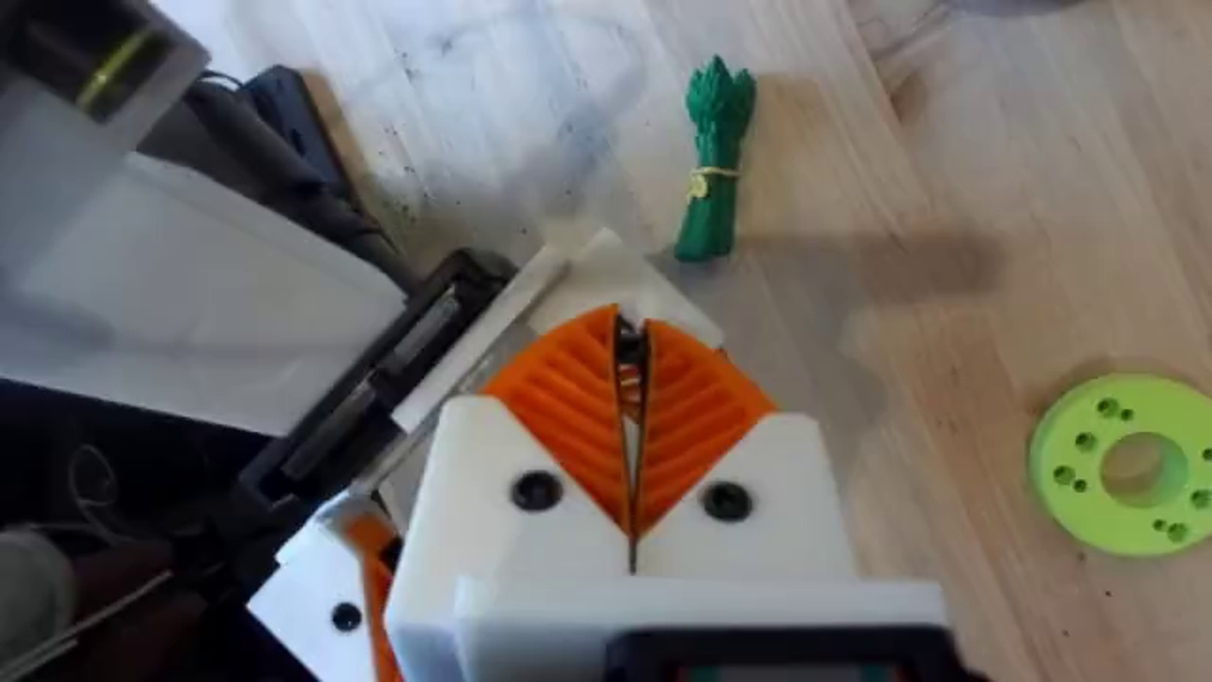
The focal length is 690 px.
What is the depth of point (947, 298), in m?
0.36
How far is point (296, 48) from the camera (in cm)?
41.0
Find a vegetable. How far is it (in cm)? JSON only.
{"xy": [718, 161], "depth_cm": 35.4}
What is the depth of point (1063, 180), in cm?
34.4
